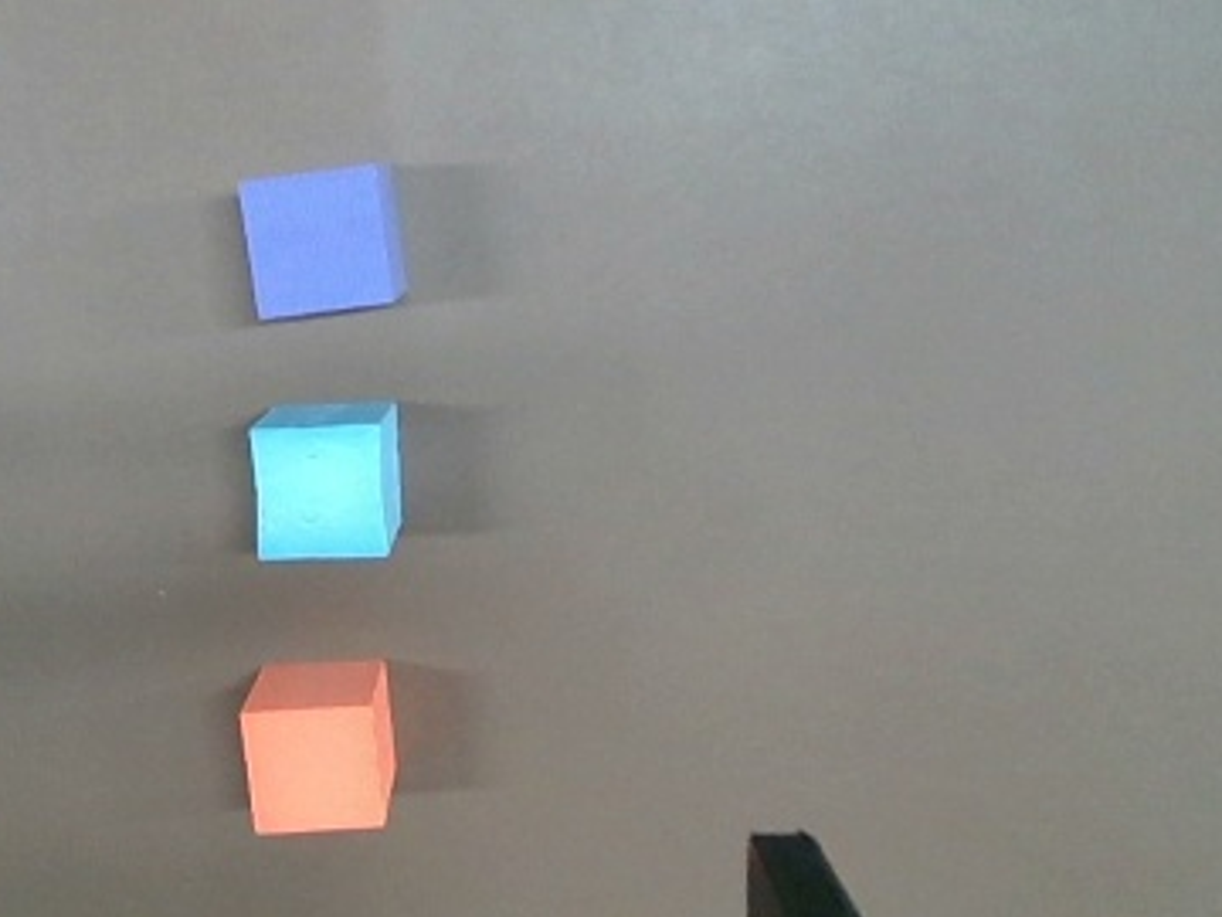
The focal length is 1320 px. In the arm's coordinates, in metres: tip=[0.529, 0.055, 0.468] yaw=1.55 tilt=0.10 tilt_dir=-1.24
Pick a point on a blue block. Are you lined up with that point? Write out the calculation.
Blue block: at (324, 460)
Going straight down, the gripper lands at: (508, 359)
Error right in the picture ≈ -0.079 m
Error up in the picture ≈ -0.036 m
Picture right, in the arm's axes = (cos(yaw), sin(yaw)) = (cos(1.55), sin(1.55)) = (0.021, 1.000)
Picture up, in the arm's axes = (-sin(yaw), cos(yaw)) = (-1.000, 0.021)
Move = error right · picture right + error up · picture up = -0.079 · (0.021, 1.000) + (-0.036) · (-1.000, 0.021) = (0.034, -0.080) m
New position = tip + move = (0.529, 0.055) + (0.034, -0.080) = (0.563, -0.025) m
Length of the move = √(0.034² + (-0.080)²) = 0.087 m
Lined up (within 0.02 m)? 0.087 ≥ 0.02, so no
